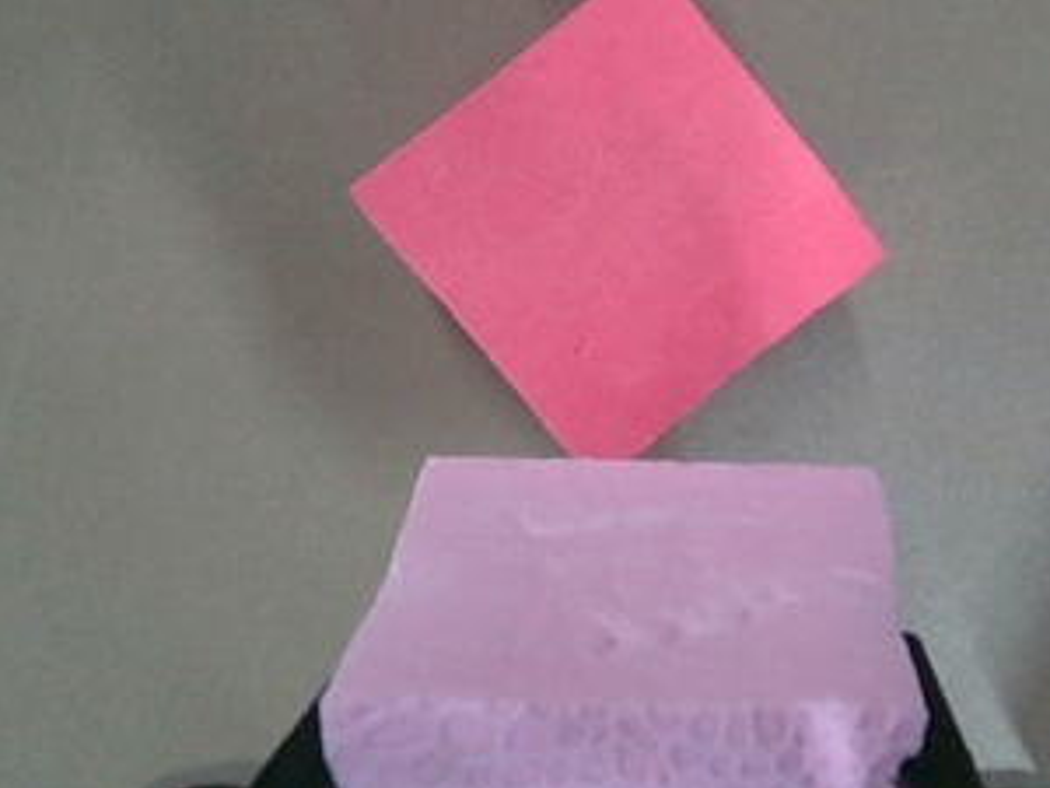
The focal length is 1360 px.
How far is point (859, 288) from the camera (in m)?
0.277
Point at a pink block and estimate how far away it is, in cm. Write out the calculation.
Position in the image: (617, 211)
Edge pixels: (472, 338), (772, 101)
Apparent span = sqrt((772 - 472)^2 + (338 - 101)^2) = 382 px
Real span: about 5.9 cm
Distance = focal length * real span / apparent span = 1360 * 5.9 / 382 = 21.0 cm
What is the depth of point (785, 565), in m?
0.143
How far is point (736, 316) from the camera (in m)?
0.214
